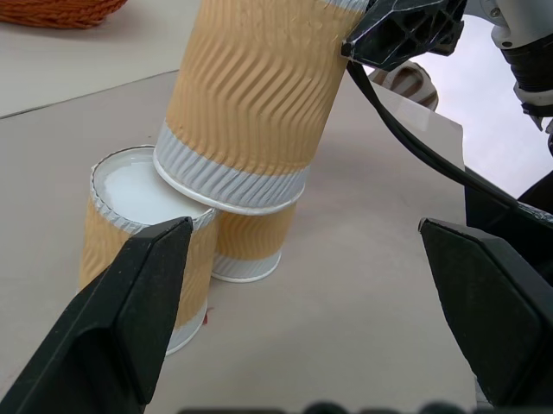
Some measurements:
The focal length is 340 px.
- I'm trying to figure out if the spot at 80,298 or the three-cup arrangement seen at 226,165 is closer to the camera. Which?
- the spot at 80,298
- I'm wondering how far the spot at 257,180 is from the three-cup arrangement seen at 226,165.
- around 0.015 metres
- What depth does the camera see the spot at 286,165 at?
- around 0.147 metres
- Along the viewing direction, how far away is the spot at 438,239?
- around 0.090 metres
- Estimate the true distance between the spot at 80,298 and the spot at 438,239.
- around 0.084 metres
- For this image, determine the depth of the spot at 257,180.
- around 0.144 metres
